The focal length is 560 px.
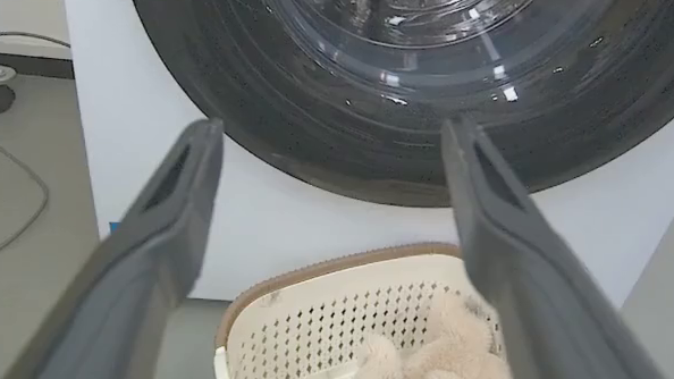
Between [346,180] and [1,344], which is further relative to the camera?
[1,344]

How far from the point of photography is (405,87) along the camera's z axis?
1.699 ft

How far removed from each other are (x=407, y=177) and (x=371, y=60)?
11.5 centimetres

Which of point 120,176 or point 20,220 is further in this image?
point 20,220

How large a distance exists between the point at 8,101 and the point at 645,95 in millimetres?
1027

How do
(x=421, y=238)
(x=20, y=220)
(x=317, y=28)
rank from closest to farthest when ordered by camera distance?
(x=317, y=28) < (x=421, y=238) < (x=20, y=220)

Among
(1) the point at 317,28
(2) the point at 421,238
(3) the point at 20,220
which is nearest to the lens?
(1) the point at 317,28

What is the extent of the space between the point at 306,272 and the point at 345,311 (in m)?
0.081

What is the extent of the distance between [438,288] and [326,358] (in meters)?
0.144

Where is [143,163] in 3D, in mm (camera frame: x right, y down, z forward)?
(-192, -25, 555)

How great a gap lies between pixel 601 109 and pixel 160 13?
0.378m

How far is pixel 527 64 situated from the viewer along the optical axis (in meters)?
0.497

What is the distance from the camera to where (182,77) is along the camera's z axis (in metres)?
0.458

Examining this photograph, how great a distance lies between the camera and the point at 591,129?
0.482m

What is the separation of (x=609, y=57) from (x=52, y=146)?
2.816 ft

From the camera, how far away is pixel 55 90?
1.068 metres

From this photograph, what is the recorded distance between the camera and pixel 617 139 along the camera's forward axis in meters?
0.484

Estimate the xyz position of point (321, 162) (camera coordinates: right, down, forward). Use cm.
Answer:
(-1.4, -2.4, 51.1)

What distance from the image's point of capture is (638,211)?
59.1 cm

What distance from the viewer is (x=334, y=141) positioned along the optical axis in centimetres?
50.0

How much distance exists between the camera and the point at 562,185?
568 mm

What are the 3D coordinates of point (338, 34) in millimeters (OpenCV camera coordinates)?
(1, -142, 499)

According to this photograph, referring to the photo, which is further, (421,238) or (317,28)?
(421,238)
